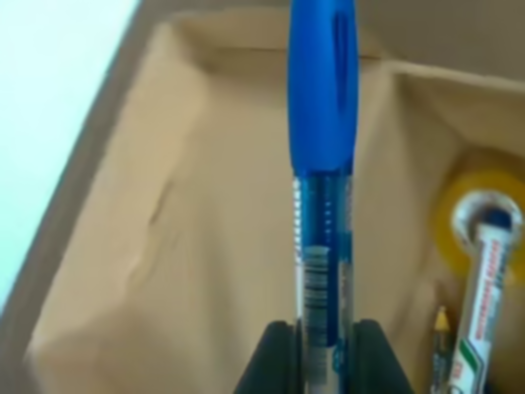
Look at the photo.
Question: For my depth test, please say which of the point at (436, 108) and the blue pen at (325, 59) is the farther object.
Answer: The point at (436, 108) is further.

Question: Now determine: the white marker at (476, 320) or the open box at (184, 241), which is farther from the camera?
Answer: My answer is the open box.

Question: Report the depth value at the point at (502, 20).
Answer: 11.0 inches from the camera.

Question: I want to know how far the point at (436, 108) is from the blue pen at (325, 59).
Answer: That's roughly 6.5 inches.

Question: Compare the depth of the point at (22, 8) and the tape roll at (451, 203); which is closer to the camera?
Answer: The tape roll at (451, 203), by the look of it.

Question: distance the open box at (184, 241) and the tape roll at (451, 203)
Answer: roughly 5.4 inches

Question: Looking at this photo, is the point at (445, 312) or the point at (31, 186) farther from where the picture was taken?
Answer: The point at (31, 186) is further away.

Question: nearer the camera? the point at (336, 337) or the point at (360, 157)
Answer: I'd say the point at (336, 337).

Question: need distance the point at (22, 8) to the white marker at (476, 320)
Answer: Around 16.5 inches.

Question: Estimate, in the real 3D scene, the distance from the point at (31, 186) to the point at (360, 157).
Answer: It's about 15.3 inches.

